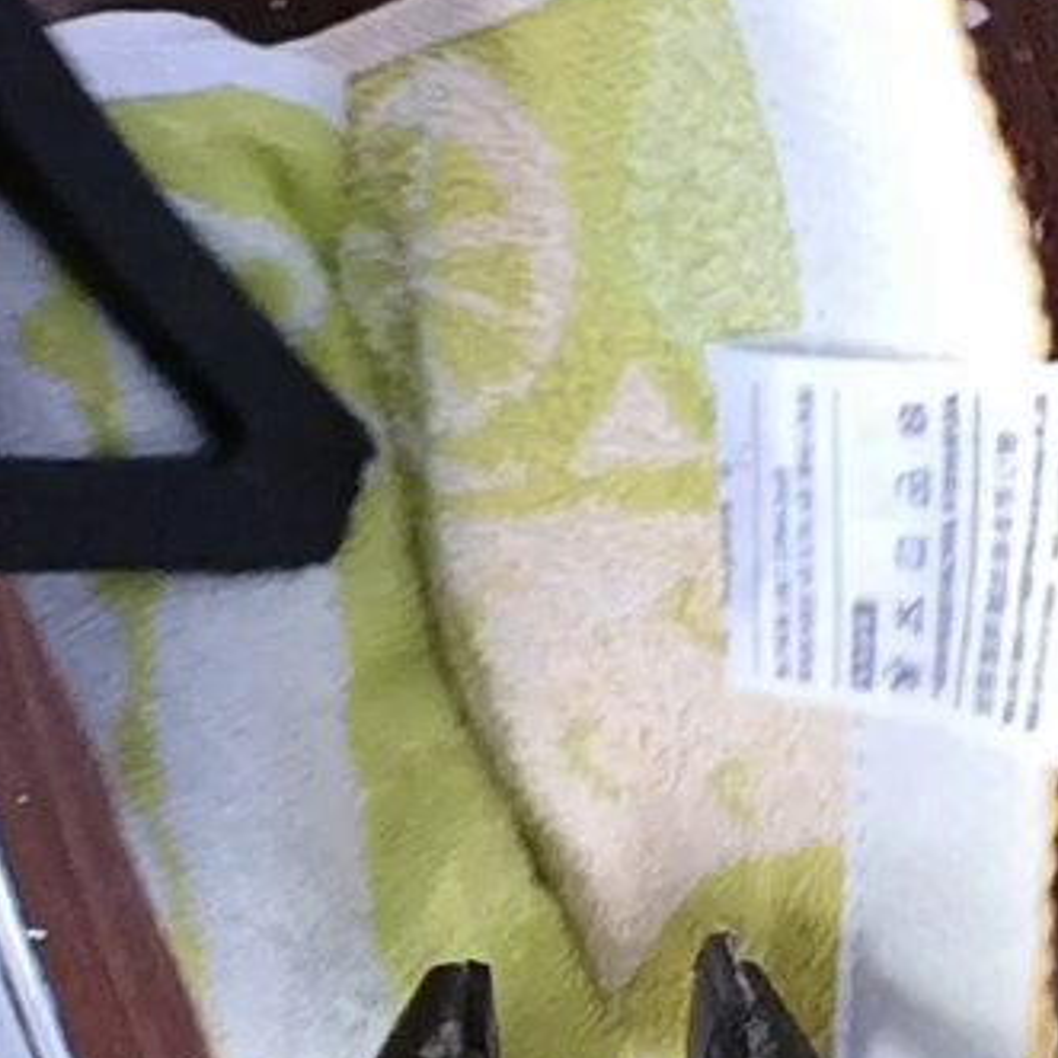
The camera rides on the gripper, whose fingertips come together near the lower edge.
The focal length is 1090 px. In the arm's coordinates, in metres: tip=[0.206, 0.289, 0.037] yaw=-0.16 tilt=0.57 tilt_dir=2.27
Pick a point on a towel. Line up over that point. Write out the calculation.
Towel: at (682, 126)
Spot straight below the gripper: (662, 931)
Offset right in the image ~ 0.005 m
Offset up in the image ~ 0.082 m
Image right, in the arm's axes = (cos(yaw), sin(yaw)) = (cos(-0.16), sin(-0.16)) = (0.987, -0.159)
Image up, in the arm's axes = (-sin(yaw), cos(yaw)) = (0.159, 0.987)
Move = offset right * image right + offset up * image up = 0.005 * (0.987, -0.159) + 0.082 * (0.159, 0.987) = (0.018, 0.080) m
New position = tip + move = (0.206, 0.289) + (0.018, 0.080) = (0.224, 0.369) m
Length of the move = sqrt(0.018**2 + 0.080**2) = 0.082 m
Lined up already (within 0.02 m)? 0.082 >= 0.02, so no
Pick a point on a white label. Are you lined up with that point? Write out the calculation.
White label: at (912, 503)
Spot straight below the gripper: (662, 931)
Offset right in the image ~ 0.026 m
Offset up in the image ~ 0.049 m
Image right, in the arm's axes = (cos(yaw), sin(yaw)) = (cos(-0.16), sin(-0.16)) = (0.987, -0.159)
Image up, in the arm's axes = (-sin(yaw), cos(yaw)) = (0.159, 0.987)
Move = offset right * image right + offset up * image up = 0.026 * (0.987, -0.159) + 0.049 * (0.159, 0.987) = (0.033, 0.044) m
New position = tip + move = (0.206, 0.289) + (0.033, 0.044) = (0.239, 0.333) m
Length of the move = sqrt(0.033**2 + 0.044**2) = 0.055 m
Lined up (within 0.02 m)? 0.055 >= 0.02, so no
